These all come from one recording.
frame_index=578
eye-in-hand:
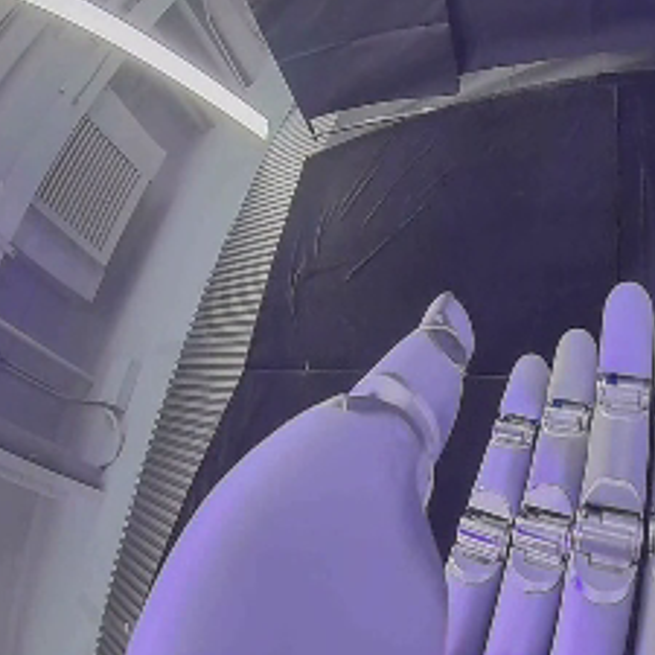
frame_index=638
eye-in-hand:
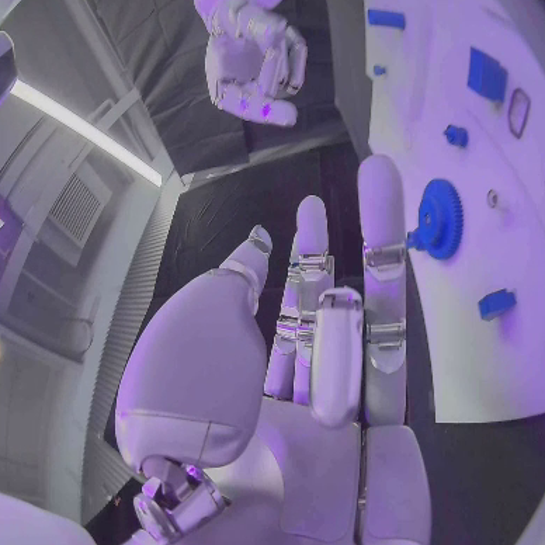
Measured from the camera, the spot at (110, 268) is 4.4 feet away.
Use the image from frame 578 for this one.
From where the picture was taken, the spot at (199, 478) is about 3.9 feet away.
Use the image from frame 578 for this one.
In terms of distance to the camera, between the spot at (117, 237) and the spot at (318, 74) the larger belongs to the spot at (117, 237).
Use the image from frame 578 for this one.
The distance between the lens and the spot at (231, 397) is 4.1 feet.
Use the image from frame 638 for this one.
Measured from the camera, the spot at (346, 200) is 2.6 feet away.
